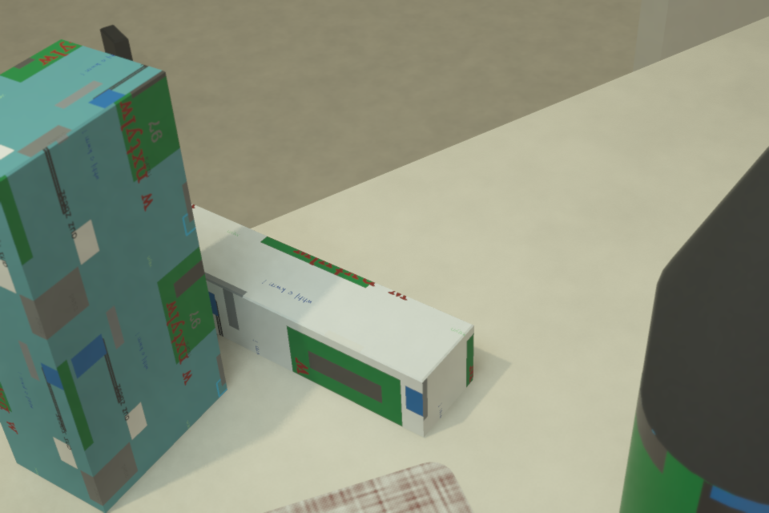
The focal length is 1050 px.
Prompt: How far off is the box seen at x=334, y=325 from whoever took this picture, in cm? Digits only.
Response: 50.5

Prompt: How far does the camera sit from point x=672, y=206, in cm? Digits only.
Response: 63.0

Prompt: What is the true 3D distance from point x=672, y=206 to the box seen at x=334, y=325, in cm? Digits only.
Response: 24.2

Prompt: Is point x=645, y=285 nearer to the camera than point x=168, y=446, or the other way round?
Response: point x=168, y=446

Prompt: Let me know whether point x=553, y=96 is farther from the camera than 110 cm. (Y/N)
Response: Y

